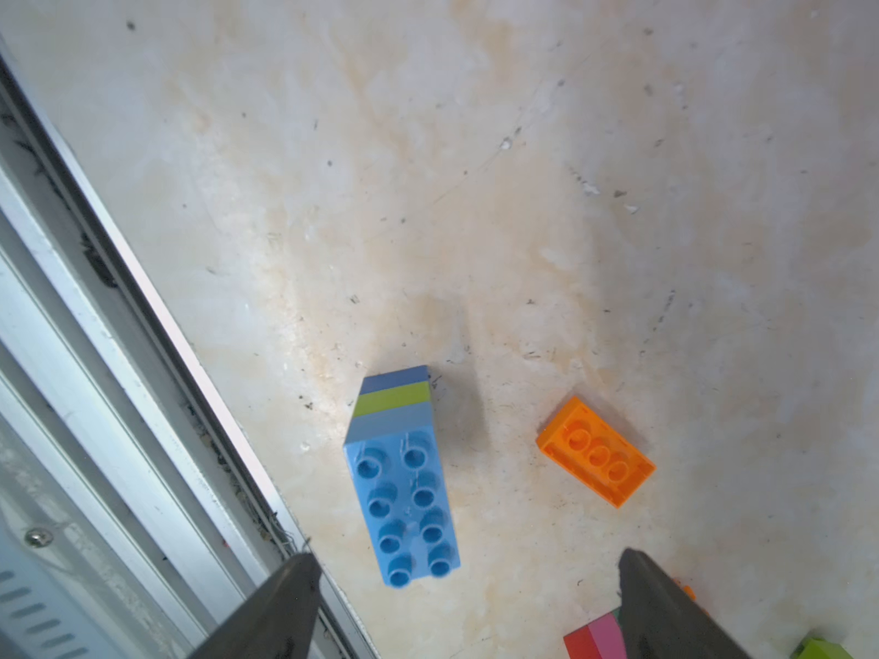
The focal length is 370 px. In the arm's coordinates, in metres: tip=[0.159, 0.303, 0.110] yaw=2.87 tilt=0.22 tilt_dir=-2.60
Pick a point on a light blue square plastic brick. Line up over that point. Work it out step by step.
Light blue square plastic brick: pixel (391, 442)
Where the gripper would land: (442, 394)
Error right in the picture ~ -0.023 m
Error up in the picture ~ 0.007 m (measured parallel to the ground, though from here the point appears below the landing spot)
Picture right, in the arm's axes = (cos(yaw), sin(yaw)) = (cos(2.87), sin(2.87)) = (-0.963, 0.268)
Picture up, in the arm's axes = (-sin(yaw), cos(yaw)) = (-0.268, -0.963)
Move = error right * picture right + error up * picture up = -0.023 * (-0.963, 0.268) + 0.007 * (-0.268, -0.963) = (0.020, -0.013) m
New position = tip + move = (0.159, 0.303) + (0.020, -0.013) = (0.179, 0.290) m
Length of the move = sqrt(0.020**2 + (-0.013)**2) = 0.024 m
Lined up before the move (within 0.02 m)? 0.024 >= 0.02, so no
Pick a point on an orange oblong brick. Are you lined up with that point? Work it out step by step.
Orange oblong brick: pixel (578, 440)
Where the gripper would land: (442, 394)
Error right in the picture ~ 0.073 m
Error up in the picture ~ -0.026 m
Picture right, in the arm's axes = (cos(yaw), sin(yaw)) = (cos(2.87), sin(2.87)) = (-0.963, 0.268)
Picture up, in the arm's axes = (-sin(yaw), cos(yaw)) = (-0.268, -0.963)
Move = error right * picture right + error up * picture up = 0.073 * (-0.963, 0.268) + (-0.026) * (-0.268, -0.963) = (-0.063, 0.045) m
New position = tip + move = (0.159, 0.303) + (-0.063, 0.045) = (0.096, 0.348) m
Length of the move = sqrt((-0.063)**2 + 0.045**2) = 0.077 m
Lined up (within 0.02 m)? 0.077 >= 0.02, so no
